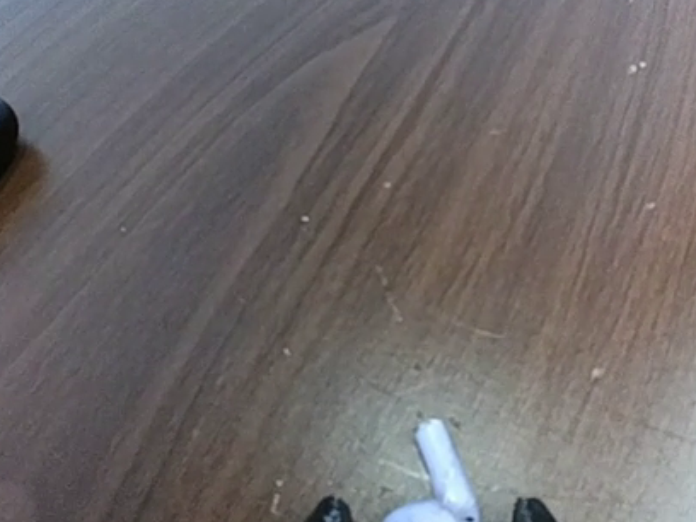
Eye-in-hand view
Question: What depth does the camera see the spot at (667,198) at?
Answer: That's 13.0 cm.

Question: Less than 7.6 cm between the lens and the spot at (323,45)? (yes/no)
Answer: No.

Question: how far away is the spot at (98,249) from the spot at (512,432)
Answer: It comes to 11.6 cm.

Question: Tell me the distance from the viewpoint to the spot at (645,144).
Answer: I'd estimate 14.0 cm.

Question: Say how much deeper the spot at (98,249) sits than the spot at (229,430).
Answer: 3.3 cm, approximately.

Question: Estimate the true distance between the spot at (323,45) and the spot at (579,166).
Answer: Roughly 9.5 cm in a straight line.

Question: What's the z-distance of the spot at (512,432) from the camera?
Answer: Somewhere near 10.6 cm.

